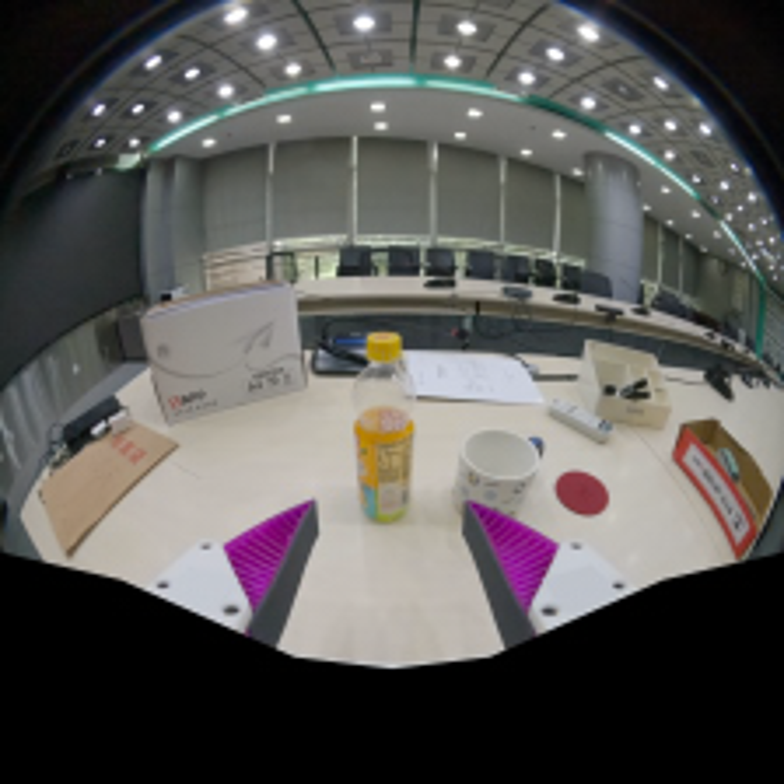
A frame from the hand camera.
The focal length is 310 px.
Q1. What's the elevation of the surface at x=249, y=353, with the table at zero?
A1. The surface at x=249, y=353 is 10.9 cm above the table.

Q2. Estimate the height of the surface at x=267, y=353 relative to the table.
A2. Relative to the table, the height of the surface at x=267, y=353 is 10.0 cm.

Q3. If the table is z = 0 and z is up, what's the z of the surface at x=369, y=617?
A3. The surface at x=369, y=617 is 0.0 cm above the table.

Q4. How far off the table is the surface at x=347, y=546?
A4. Measured up from the table, the surface at x=347, y=546 is at 0.0 cm.

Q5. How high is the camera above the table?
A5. The camera is 29.1 cm above the table.

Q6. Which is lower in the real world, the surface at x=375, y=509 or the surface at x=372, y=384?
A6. The one that's lower is the surface at x=375, y=509.

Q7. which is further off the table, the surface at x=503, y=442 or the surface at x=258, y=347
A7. Of the surface at x=503, y=442 and the surface at x=258, y=347, the surface at x=258, y=347 is higher.

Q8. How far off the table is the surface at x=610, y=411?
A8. The surface at x=610, y=411 is 2.2 cm above the table.

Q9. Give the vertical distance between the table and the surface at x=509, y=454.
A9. The surface at x=509, y=454 is 5.1 cm above the table.

